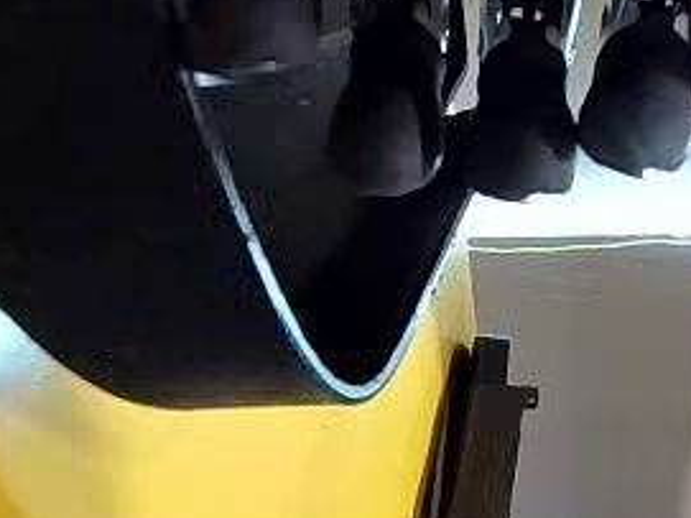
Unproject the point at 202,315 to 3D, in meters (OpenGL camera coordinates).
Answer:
(-0.017, -0.007, -0.102)

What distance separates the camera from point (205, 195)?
91 millimetres

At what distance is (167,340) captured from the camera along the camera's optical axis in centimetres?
10.5

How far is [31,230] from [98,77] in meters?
0.020

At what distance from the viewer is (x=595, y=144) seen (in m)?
0.111

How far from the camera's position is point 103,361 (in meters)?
0.107

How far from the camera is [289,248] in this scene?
183 mm

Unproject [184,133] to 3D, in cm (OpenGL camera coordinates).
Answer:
(-1.7, 1.3, -8.8)

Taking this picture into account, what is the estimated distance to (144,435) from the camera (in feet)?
0.527

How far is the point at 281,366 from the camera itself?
0.356 ft

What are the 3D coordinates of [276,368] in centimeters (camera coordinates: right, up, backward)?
(-0.9, -1.5, -10.9)

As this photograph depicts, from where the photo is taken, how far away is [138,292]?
100 mm

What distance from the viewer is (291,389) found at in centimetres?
11.5
